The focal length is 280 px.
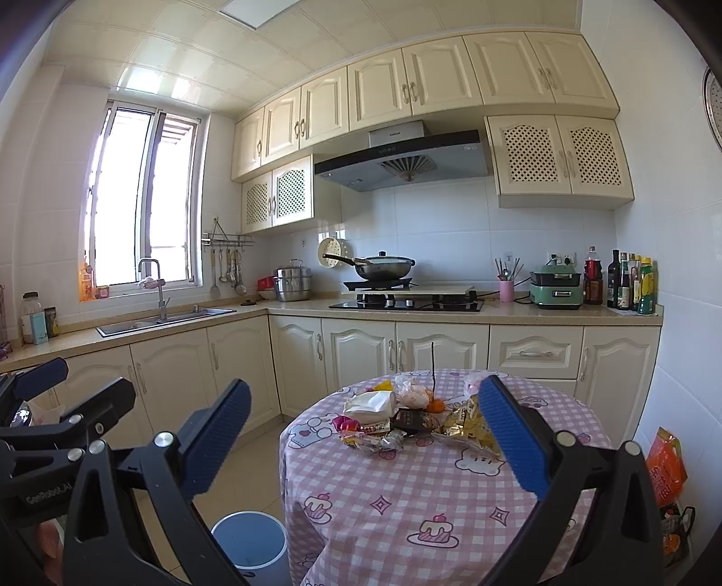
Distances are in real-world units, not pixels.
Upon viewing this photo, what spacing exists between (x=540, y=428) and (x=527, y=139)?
4.749ft

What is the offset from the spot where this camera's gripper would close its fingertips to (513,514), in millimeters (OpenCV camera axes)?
(167, 203, 80)

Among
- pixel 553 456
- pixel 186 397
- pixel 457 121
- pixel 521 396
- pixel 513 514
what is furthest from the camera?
pixel 457 121

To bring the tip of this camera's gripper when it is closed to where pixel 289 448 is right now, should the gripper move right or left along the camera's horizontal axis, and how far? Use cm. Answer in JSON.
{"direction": "left", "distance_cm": 11.9}

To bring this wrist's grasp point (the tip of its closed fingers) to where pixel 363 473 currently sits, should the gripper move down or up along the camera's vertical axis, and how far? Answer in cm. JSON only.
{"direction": "down", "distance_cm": 19.8}

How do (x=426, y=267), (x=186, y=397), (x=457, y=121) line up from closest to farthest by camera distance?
(x=186, y=397) → (x=457, y=121) → (x=426, y=267)

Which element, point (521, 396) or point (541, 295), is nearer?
point (521, 396)

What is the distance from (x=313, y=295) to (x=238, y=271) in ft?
2.049

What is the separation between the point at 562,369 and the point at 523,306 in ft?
1.197

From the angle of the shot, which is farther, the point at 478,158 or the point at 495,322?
the point at 478,158

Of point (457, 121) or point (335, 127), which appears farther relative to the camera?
point (335, 127)

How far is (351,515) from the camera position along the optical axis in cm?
24.8

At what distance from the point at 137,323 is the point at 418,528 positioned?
157.8 cm

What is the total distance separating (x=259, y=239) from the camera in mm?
2146

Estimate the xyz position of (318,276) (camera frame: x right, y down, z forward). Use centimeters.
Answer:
(-33.8, -18.4, 205.2)

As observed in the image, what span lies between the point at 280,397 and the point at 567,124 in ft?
7.398

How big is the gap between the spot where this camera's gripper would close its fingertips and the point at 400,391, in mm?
375

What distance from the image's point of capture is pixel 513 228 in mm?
1377

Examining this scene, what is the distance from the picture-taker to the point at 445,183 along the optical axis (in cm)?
153.7

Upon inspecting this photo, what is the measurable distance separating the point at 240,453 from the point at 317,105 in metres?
2.122

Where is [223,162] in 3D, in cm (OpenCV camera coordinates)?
(-109.6, -108.9, 177.1)

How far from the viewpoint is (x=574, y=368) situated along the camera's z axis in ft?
2.745

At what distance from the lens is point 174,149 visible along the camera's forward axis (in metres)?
1.503

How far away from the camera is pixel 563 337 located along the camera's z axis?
2.798 ft

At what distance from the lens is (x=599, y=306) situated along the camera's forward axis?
95.8 centimetres

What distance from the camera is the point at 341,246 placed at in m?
1.896

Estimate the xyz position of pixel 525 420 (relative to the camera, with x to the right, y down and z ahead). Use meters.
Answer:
(0.055, 0.041, 0.077)
